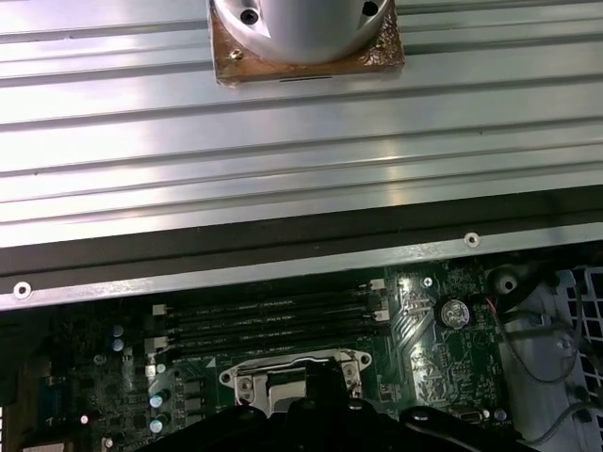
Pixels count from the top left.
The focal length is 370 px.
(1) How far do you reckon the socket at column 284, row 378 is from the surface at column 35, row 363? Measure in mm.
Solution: 150 mm
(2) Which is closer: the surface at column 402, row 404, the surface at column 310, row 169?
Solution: The surface at column 402, row 404
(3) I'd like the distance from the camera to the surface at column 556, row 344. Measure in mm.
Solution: 276 mm
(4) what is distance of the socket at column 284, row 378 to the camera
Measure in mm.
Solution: 243 mm
